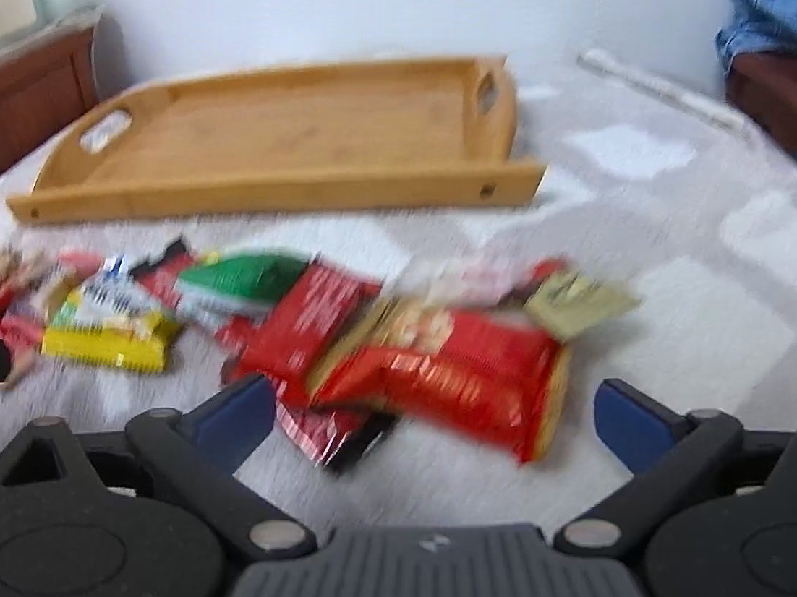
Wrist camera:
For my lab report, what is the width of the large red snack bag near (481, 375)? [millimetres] 41 mm
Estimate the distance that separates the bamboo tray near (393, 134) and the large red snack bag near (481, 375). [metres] 0.245 m
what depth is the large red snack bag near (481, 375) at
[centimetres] 18.1 cm
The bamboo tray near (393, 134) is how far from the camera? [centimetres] 38.4 cm
